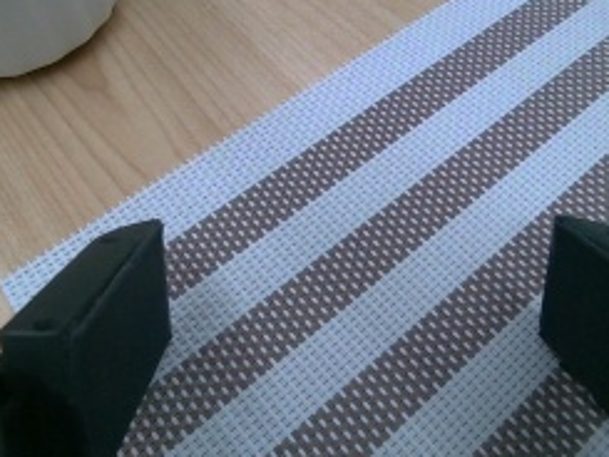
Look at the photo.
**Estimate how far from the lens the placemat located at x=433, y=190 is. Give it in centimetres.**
12

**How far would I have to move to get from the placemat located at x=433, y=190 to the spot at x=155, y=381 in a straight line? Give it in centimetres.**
7

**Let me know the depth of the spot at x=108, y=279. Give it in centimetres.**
7

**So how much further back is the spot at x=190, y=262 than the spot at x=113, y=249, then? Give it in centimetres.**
3

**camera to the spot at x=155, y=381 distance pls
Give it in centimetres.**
10

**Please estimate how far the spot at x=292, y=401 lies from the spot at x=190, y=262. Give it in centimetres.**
3

